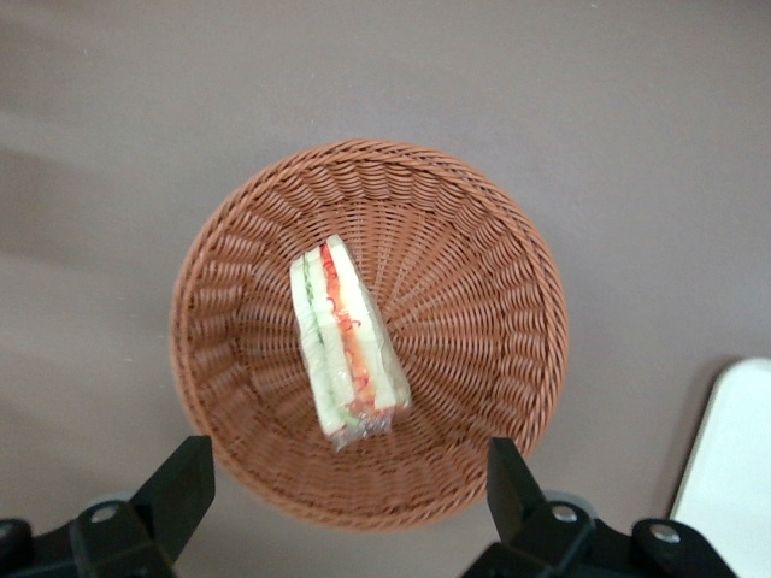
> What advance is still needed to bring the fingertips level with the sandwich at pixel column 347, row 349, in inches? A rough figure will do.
5 in ahead.
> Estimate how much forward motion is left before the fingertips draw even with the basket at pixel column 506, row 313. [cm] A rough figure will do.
22 cm more.
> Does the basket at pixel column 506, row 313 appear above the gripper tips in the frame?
Yes.
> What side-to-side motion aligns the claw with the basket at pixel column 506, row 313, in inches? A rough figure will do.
From here, 4 in to the right.
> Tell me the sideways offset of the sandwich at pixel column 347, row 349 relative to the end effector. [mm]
About 13 mm to the left.
